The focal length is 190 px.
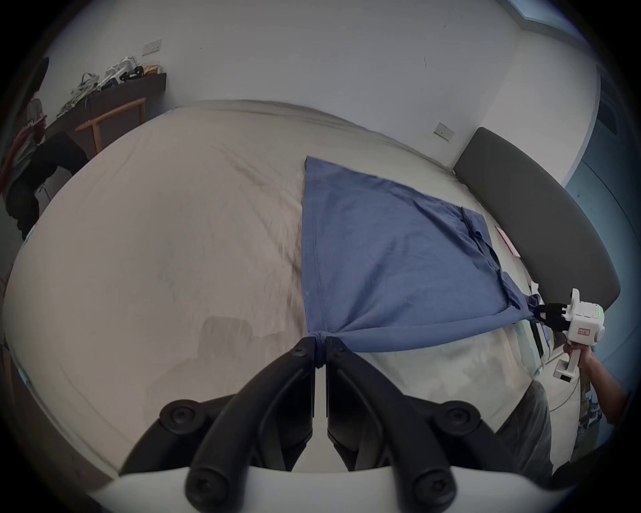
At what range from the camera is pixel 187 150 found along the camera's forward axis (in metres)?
0.351

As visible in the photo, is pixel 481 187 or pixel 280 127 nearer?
pixel 280 127

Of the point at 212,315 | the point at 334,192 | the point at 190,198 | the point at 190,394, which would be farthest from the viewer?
the point at 334,192

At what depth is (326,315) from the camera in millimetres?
198

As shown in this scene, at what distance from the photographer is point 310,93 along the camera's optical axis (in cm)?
87.1

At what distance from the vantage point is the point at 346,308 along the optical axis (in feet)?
0.679

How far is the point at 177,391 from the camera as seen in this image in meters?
0.115

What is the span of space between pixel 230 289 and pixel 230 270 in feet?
0.086

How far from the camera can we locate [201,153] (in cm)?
35.6

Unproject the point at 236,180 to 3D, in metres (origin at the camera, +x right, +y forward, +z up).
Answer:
(-0.160, 0.320, 0.147)

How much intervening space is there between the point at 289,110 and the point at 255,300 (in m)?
1.046

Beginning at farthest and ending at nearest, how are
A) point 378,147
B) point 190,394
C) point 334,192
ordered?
point 378,147 → point 334,192 → point 190,394

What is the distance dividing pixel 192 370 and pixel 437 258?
40.2cm

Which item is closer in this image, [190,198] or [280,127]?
[190,198]

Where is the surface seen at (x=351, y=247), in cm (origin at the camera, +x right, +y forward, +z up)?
(4.5, 27.6, 1.5)

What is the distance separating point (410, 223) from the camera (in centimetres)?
36.3

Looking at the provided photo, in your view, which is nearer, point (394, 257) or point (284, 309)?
point (284, 309)

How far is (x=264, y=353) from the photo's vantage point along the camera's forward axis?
16.8 cm

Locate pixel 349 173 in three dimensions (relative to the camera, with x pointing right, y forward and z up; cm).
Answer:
(7.0, 43.3, 20.5)

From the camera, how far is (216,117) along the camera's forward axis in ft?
1.824

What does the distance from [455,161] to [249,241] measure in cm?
172.7

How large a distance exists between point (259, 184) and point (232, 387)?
32.2 centimetres

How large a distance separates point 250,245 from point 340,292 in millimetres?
131
